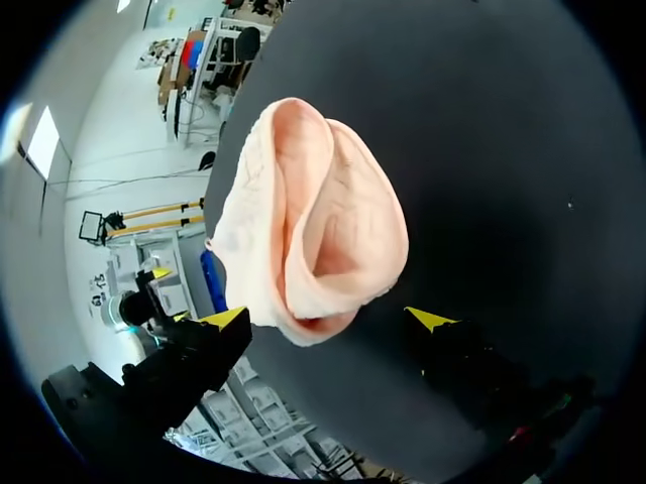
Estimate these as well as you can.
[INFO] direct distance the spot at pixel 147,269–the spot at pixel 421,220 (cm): 194
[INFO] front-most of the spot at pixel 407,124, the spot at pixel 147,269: spot at pixel 407,124
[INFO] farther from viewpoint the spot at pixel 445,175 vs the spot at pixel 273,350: spot at pixel 273,350
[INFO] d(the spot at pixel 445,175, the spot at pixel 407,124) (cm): 4
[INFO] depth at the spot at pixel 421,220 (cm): 11
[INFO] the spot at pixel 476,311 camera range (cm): 9
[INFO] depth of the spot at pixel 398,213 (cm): 11
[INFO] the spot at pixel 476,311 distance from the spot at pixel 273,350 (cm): 40
